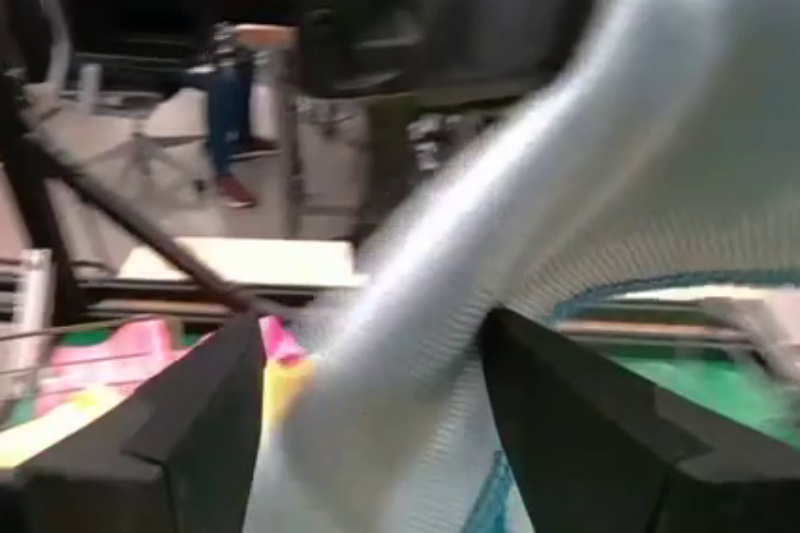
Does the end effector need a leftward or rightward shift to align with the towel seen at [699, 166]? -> right
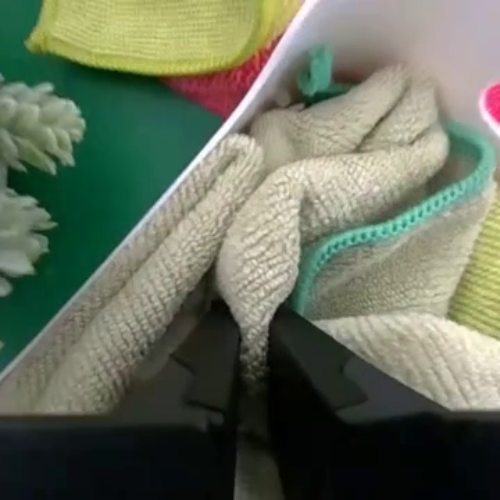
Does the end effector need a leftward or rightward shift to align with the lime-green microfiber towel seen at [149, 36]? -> left
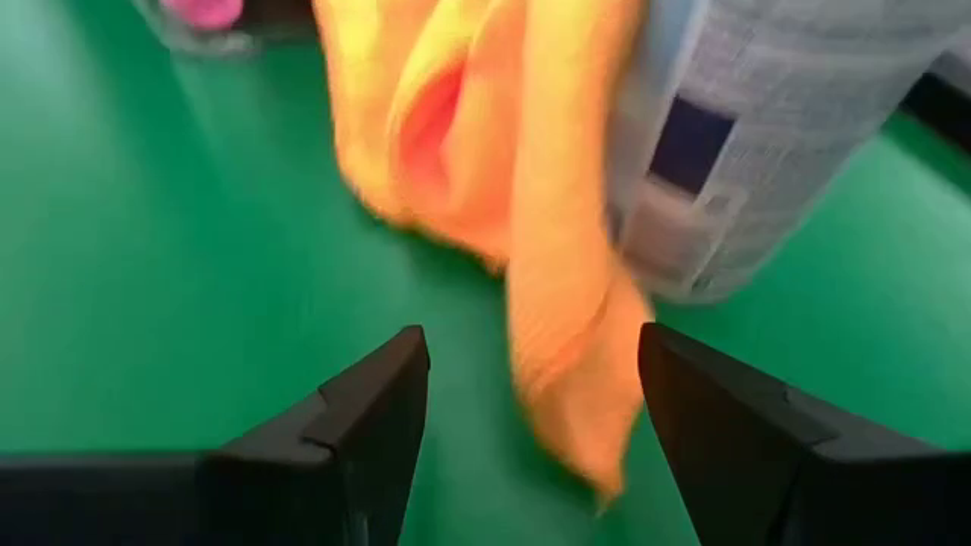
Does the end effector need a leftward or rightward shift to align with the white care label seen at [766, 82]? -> right
